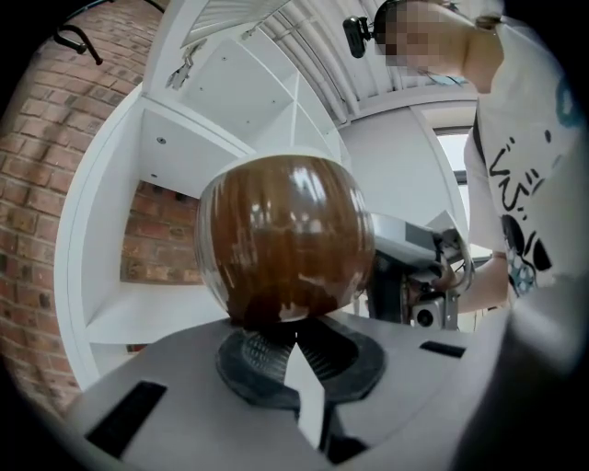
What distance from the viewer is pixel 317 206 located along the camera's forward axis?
0.065 m

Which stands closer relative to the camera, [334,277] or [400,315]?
[334,277]

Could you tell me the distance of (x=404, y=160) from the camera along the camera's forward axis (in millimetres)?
975

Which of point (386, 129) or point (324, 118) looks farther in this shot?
point (386, 129)

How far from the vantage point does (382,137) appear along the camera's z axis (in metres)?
1.118

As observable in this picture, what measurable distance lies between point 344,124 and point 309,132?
1272mm

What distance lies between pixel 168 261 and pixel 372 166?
1.539 meters

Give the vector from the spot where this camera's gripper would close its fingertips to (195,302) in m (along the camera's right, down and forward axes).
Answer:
(-0.314, 0.156, 0.244)

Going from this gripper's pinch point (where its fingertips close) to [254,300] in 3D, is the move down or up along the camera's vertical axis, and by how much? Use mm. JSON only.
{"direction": "up", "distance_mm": 21}

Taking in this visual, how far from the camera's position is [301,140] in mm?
509

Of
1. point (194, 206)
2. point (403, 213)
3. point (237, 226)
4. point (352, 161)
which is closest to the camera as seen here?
point (237, 226)

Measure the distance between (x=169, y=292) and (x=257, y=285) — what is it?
0.435 m

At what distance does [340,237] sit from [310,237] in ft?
0.053

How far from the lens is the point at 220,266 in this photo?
65 mm

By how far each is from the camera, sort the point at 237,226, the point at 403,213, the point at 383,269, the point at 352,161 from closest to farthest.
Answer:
the point at 237,226 < the point at 383,269 < the point at 403,213 < the point at 352,161

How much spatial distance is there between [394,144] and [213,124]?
159.2cm

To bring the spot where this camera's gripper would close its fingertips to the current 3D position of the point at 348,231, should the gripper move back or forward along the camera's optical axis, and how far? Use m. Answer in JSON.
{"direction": "back", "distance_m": 0.041}

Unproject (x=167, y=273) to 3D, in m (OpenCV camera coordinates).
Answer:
(-0.356, 0.110, 0.306)

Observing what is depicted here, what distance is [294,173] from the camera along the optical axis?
0.065 meters

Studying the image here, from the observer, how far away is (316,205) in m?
0.065

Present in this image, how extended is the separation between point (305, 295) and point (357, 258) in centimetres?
3.6

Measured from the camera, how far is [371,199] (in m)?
1.089

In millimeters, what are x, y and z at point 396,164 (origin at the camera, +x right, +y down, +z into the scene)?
(926, -644, 1014)

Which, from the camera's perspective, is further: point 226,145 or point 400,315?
point 226,145

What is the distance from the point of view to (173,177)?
216 mm

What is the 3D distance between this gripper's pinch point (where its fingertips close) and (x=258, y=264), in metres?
0.068

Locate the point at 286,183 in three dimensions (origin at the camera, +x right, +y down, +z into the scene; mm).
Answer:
(-3, -24, 63)
